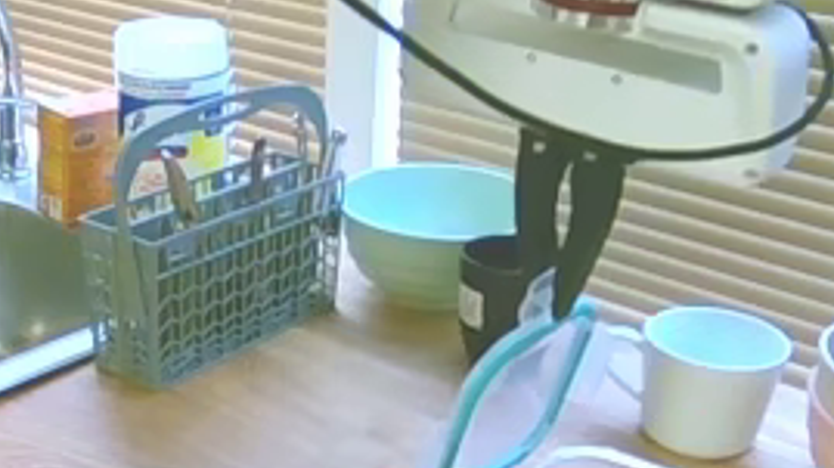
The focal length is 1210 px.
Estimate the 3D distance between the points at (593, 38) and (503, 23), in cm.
4.8
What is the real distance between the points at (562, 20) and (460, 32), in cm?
5.6
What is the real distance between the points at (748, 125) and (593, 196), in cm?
8.8
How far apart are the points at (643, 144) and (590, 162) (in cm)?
3.4
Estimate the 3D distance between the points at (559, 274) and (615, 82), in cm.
10.6
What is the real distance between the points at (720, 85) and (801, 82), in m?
0.03
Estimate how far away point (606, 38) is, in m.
0.55
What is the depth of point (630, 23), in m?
0.54
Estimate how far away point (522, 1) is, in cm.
57.1
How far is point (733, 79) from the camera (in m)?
0.51
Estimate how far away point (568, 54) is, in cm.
56.2
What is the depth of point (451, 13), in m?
0.60
